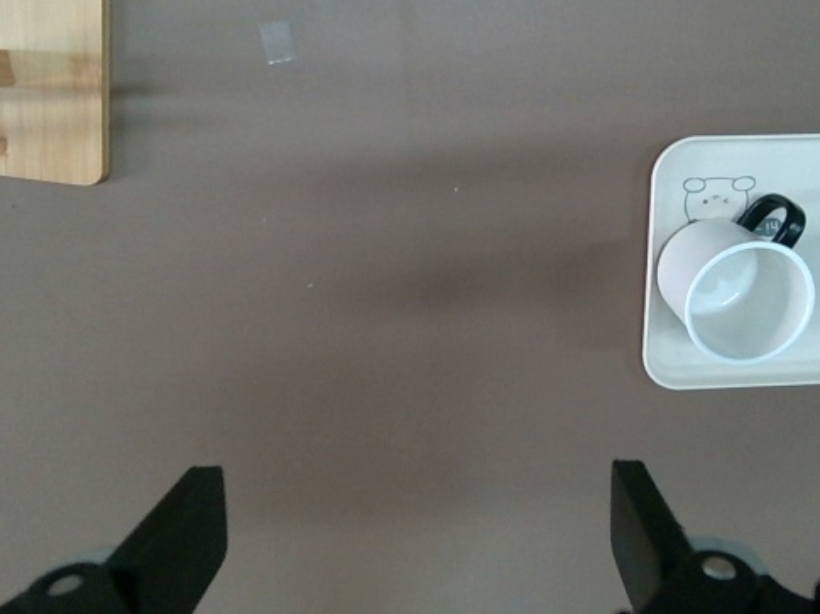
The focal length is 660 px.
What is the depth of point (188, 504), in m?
0.131
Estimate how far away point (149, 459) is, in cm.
57.7
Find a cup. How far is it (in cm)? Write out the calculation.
Location: (738, 286)
Edge pixels: (719, 219), (771, 355)
Size in pixels = √((771 − 719)² + (355 − 219)²) = 146 px
Physical size ≈ 11.1 cm
Depth = focal length × physical size / size in pixels = 660 × 11.1 / 146 = 50.2 cm
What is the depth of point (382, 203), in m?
0.525
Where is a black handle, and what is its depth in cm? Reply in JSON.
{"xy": [768, 205], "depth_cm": 52.2}
